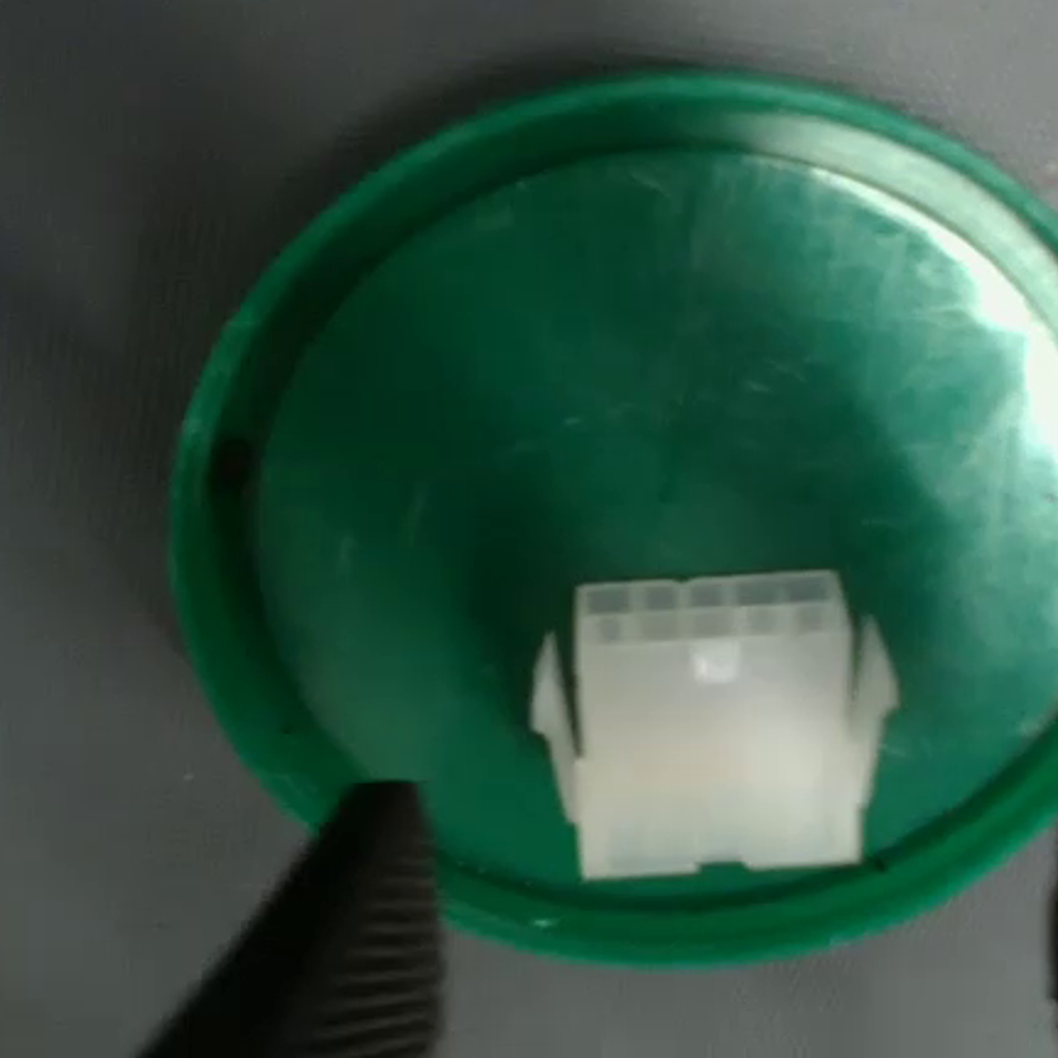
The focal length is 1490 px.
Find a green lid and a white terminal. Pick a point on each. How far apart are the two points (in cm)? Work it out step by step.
Green lid: pixel (673, 249), depth ≈ 12.2 cm
White terminal: pixel (710, 727), depth ≈ 12.6 cm
Difference across the image ≈ 4.0 cm
Depth difference = 12.6 - 12.2 = 0.4 cm
Straight-line distance = sqrt(difference across the image^2 + depth difference^2) = sqrt(4.0^2 + 0.4^2) = 4.0 cm
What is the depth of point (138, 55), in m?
0.117
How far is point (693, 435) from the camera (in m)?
0.129
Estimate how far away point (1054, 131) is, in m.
0.122
